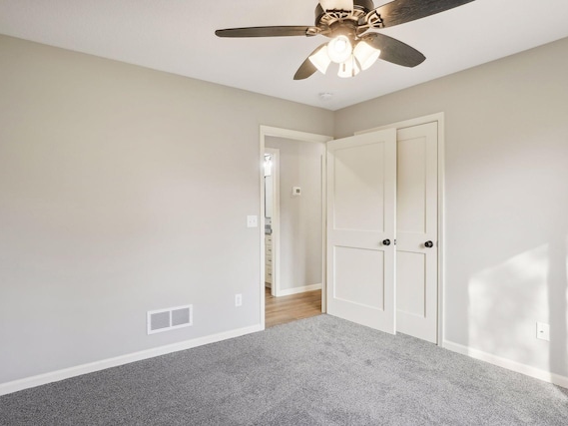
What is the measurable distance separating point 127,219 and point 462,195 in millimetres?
2835

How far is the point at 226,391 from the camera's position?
234cm

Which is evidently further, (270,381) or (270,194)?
(270,194)

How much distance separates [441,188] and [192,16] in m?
2.43

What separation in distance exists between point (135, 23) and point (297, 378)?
8.78ft

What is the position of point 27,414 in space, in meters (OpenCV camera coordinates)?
(-1.57, 1.23, 2.07)

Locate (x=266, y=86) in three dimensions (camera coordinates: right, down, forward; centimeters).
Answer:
(-18, -123, 331)

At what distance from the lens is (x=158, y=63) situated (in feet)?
9.13

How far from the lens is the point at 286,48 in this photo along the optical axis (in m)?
2.51

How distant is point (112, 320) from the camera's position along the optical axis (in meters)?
2.70

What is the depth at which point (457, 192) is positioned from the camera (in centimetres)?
300

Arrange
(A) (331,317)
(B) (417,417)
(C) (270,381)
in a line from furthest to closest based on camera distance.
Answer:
(A) (331,317) → (C) (270,381) → (B) (417,417)

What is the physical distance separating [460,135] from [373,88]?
0.95m

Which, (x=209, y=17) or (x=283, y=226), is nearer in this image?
(x=209, y=17)

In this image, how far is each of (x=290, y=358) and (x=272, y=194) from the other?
268 cm

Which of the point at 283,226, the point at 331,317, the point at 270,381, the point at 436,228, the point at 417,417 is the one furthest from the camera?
the point at 283,226

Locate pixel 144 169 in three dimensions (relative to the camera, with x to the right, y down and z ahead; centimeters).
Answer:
(-117, -37, 285)

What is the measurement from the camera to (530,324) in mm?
2561

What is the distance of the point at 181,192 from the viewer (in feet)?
9.95

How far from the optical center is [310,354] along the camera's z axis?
2.94 m

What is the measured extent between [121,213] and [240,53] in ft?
5.16

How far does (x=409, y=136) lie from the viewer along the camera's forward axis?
3345 millimetres
